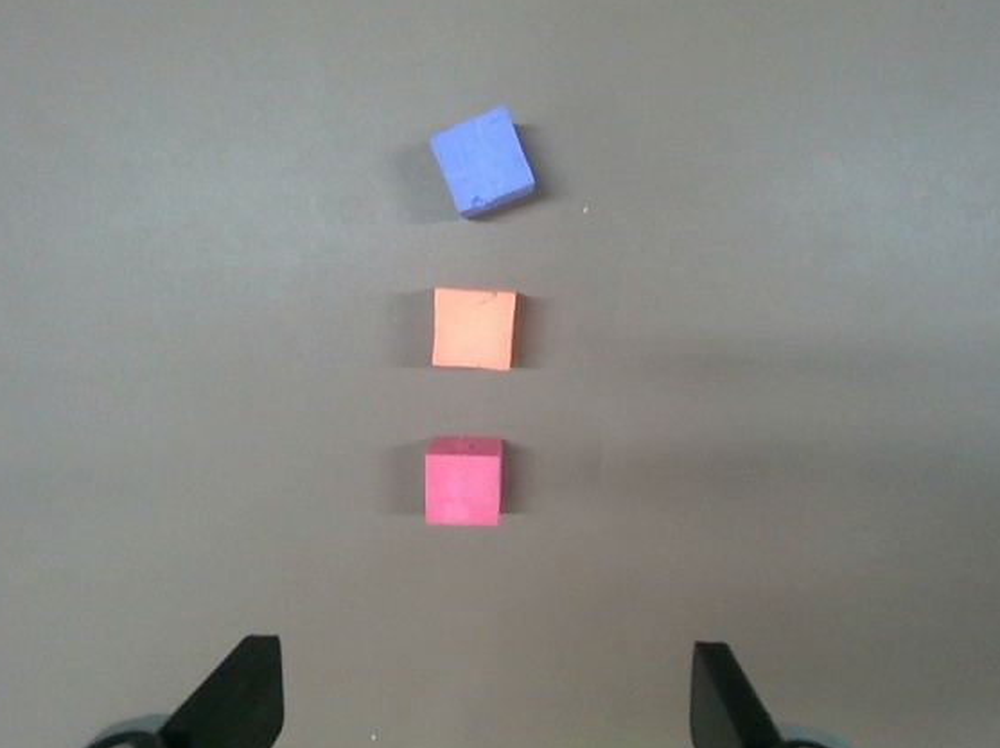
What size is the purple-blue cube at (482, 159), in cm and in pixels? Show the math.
Actual span ~ 6.4 cm
Edges: (466, 120), (501, 204)
Span in the image = sqrt((501 - 466)**2 + (204 - 120)**2) = 91 px
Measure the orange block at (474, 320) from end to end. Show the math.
Actual span ~ 6.0 cm
Edges: (472, 367), (476, 290)
Span in the image = sqrt((476 - 472)**2 + (367 - 290)**2) = 77 px
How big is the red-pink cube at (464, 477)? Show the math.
Actual span ~ 7.4 cm
Edges: (464, 436), (464, 524)
Span in the image = 524 - 436 = 88 px
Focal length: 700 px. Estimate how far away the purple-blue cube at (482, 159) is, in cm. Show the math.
Distance = focal length * actual span / span in the image = 700 * 6.4 / 91 = 49.2 cm
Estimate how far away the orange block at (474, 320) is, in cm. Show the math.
Distance = focal length * actual span / span in the image = 700 * 6.0 / 77 = 54.5 cm
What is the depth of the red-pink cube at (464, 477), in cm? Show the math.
Distance = focal length * actual span / span in the image = 700 * 7.4 / 88 = 58.9 cm
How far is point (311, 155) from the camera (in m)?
0.56
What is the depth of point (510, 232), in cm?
57.7
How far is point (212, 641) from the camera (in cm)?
64.8
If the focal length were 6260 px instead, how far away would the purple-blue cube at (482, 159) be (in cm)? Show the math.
Distance = focal length * actual span / span in the image = 6260 * 6.4 / 91 = 440.3 cm
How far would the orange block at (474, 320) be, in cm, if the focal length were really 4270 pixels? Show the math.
Distance = focal length * actual span / span in the image = 4270 * 6.0 / 77 = 332.7 cm
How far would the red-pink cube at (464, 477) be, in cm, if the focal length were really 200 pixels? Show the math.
Distance = focal length * actual span / span in the image = 200 * 7.4 / 88 = 16.8 cm
